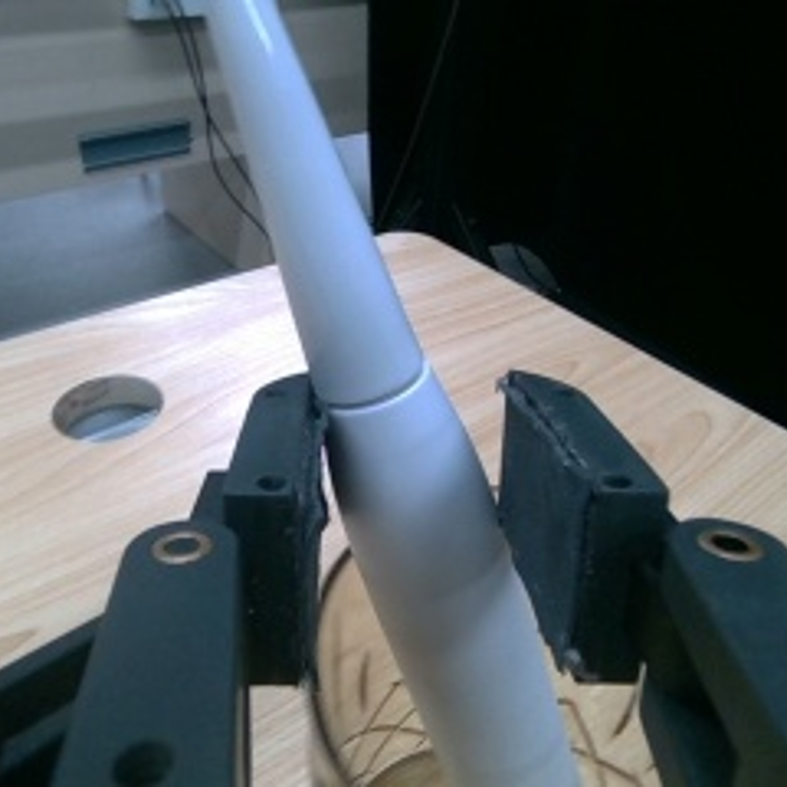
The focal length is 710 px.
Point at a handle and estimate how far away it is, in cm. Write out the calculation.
Pixel: (385, 427)
Opposite edges: (325, 416), (436, 377)
Span in pixels = sqrt((436 - 325)^2 + (416 - 377)^2) = 118 px
True span ≈ 1.6 cm
Distance = focal length * true span / span in pixels = 710 * 1.6 / 118 = 9.6 cm
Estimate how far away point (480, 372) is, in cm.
35.3
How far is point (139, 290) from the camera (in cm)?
162.3
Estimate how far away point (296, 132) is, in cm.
9.2
